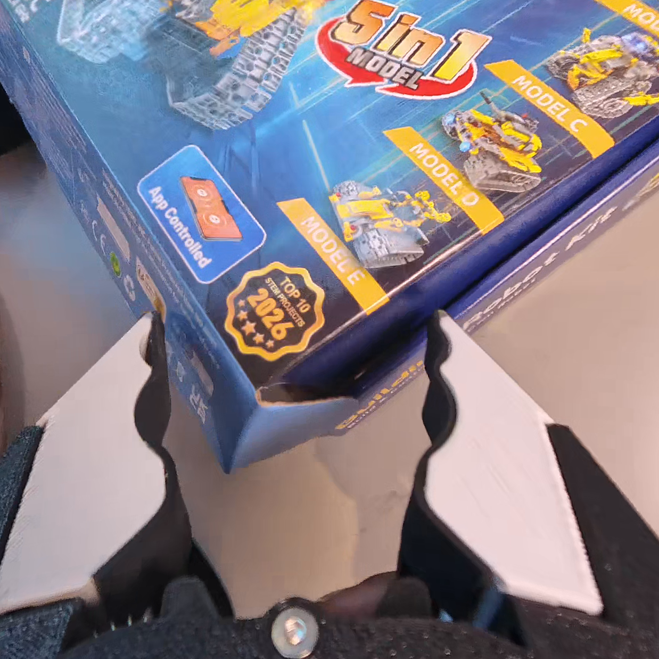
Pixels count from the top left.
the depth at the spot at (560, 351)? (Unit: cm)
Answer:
20.3 centimeters.
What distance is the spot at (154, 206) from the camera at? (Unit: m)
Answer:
0.143 meters.
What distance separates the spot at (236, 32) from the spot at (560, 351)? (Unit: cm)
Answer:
19.2 centimeters.
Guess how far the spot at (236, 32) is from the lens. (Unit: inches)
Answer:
6.8 inches.
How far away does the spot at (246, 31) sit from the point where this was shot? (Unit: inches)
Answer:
6.8 inches.
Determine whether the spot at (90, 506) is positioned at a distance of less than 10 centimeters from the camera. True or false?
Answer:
True.
